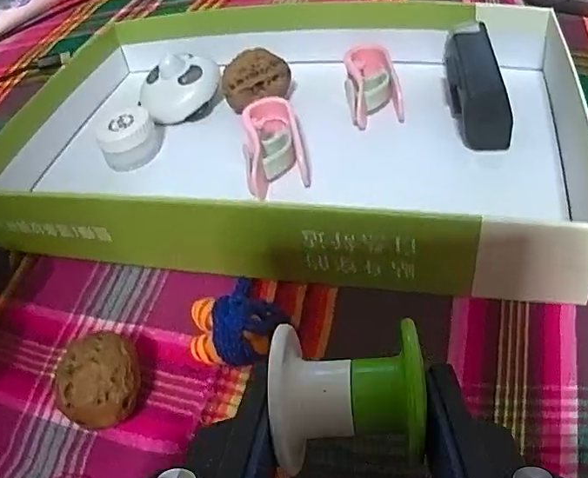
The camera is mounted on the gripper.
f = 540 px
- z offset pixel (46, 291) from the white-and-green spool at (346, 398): 0.089 m.
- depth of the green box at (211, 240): 0.167 m.
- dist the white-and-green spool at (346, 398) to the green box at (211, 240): 0.078 m.
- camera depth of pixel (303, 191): 0.205 m.
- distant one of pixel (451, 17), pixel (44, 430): Pixel (451, 17).
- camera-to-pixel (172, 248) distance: 0.177 m.
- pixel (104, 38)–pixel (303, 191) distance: 0.164 m.
